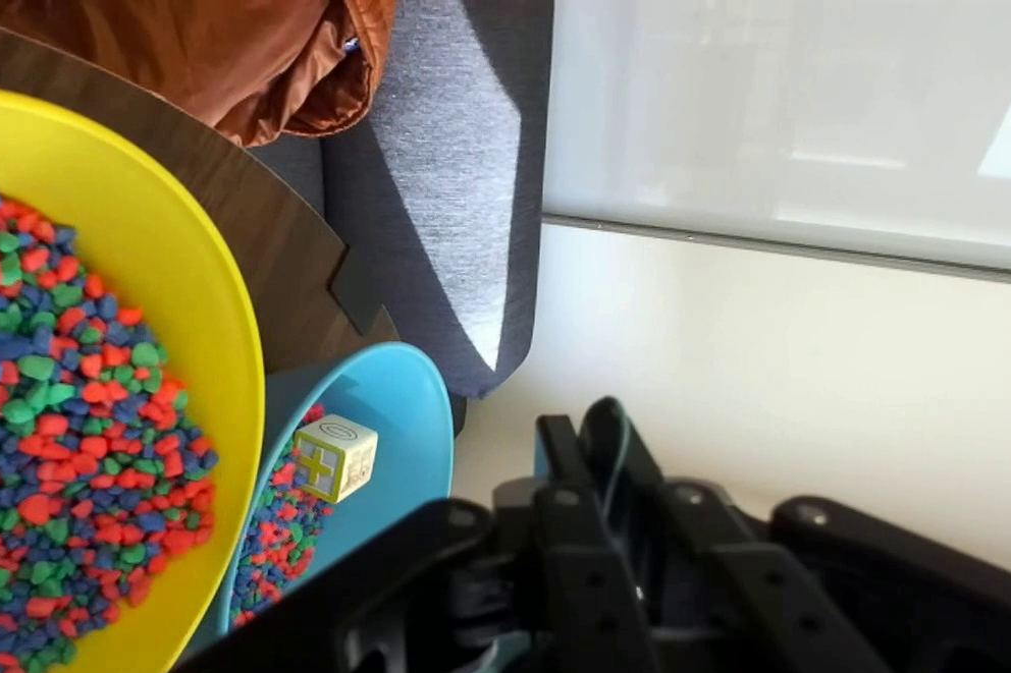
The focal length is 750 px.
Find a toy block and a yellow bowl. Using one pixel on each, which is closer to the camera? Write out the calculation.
Toy block: at (342, 457), depth ≈ 35.6 cm
Yellow bowl: at (189, 265), depth ≈ 22.1 cm
Compare the depths: 22.1 < 35.6
Answer: yellow bowl
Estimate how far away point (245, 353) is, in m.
0.24
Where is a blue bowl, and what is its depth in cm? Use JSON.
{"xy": [408, 408], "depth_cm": 35.4}
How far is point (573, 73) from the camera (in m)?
1.74
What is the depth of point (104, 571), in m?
0.23
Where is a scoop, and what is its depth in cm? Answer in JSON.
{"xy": [606, 439], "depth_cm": 15.7}
